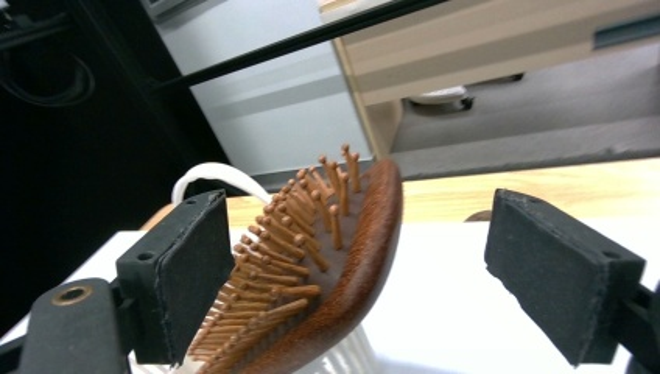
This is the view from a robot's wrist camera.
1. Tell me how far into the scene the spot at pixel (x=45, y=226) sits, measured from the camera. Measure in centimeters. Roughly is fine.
116
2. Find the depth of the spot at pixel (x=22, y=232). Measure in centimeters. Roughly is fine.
111
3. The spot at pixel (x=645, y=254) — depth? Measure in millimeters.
220
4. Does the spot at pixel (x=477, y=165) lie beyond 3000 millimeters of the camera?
no
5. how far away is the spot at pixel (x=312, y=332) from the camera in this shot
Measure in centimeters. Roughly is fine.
9
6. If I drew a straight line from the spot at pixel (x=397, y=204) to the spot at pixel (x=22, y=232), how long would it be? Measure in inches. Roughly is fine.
57
